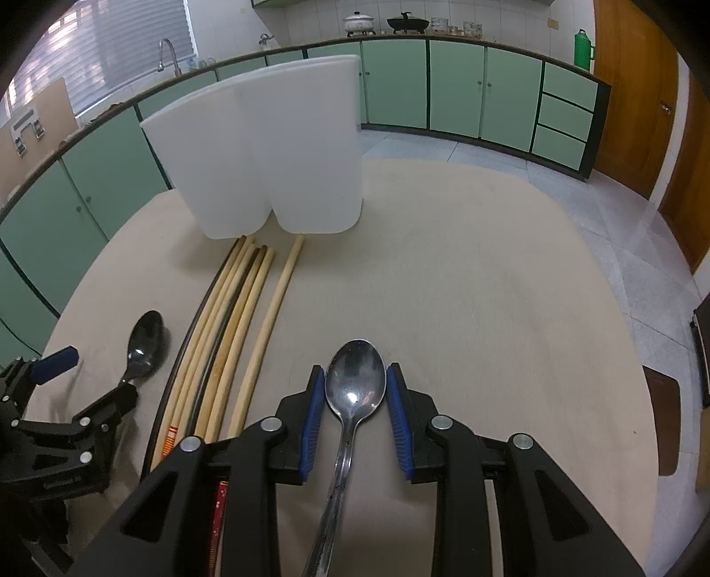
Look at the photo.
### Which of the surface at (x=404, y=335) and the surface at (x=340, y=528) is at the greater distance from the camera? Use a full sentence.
Of the surface at (x=404, y=335) and the surface at (x=340, y=528), the one sitting further away is the surface at (x=404, y=335).

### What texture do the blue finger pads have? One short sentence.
The blue pads have a ridged texture.

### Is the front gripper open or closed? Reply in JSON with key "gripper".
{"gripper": "open"}

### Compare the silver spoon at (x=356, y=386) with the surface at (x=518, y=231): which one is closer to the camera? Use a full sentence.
Checking the silver spoon at (x=356, y=386) against the surface at (x=518, y=231), the one with less depth is the silver spoon at (x=356, y=386).

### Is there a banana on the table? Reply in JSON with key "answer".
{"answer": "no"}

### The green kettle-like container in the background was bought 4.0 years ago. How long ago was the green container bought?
4.0 years ago

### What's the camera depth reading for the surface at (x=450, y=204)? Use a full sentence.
The range from the camera to the surface at (x=450, y=204) is 208 mm.

